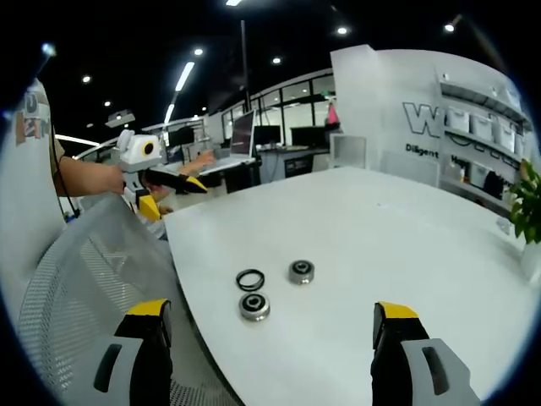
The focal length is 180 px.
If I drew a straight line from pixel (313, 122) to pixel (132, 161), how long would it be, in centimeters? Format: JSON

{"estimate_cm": 355.8}

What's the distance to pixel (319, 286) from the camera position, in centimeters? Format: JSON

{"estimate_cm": 25.7}

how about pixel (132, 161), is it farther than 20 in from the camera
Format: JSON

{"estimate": false}

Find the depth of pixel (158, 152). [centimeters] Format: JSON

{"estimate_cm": 28.1}

